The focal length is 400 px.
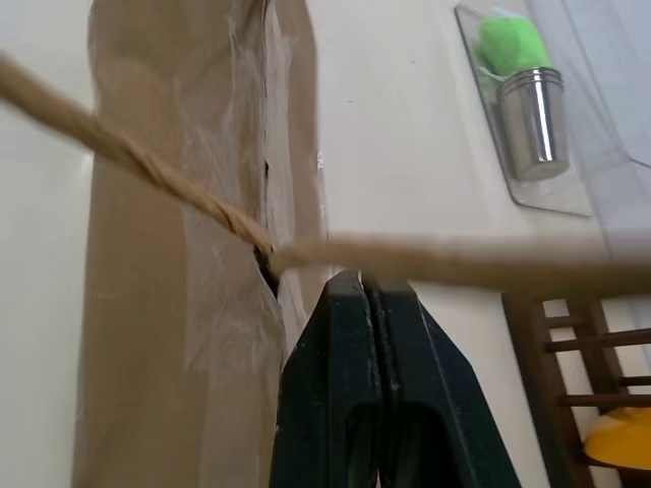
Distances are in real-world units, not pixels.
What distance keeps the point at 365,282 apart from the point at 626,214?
501 mm

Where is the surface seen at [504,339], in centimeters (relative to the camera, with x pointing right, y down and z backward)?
(14.0, 7.2, -30.6)

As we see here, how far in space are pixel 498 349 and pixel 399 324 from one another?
267 mm

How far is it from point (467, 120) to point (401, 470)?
38.1 centimetres

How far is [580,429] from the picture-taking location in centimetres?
28.1

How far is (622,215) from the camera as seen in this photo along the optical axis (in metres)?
0.45

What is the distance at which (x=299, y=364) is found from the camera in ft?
0.22

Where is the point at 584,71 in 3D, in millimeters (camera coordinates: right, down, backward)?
(327, -217, -491)

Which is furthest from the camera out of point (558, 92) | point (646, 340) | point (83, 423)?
point (558, 92)

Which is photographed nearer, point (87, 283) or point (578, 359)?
point (87, 283)

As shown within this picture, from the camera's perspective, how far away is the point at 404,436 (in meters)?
0.06

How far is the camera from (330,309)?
0.07 metres

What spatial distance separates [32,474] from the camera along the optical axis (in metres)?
0.13

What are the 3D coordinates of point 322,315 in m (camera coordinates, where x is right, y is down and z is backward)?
(0.000, 0.013, -0.073)

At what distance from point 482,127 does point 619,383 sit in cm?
25.9

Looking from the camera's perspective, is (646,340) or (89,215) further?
(646,340)

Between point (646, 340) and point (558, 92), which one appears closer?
point (646, 340)

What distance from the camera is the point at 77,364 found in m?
0.15

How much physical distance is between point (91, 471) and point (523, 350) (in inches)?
11.16

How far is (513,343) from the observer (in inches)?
12.05

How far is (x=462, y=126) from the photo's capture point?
377 millimetres

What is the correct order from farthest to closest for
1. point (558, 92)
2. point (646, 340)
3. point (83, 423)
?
1. point (558, 92)
2. point (646, 340)
3. point (83, 423)

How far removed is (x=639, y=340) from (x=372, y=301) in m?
0.27
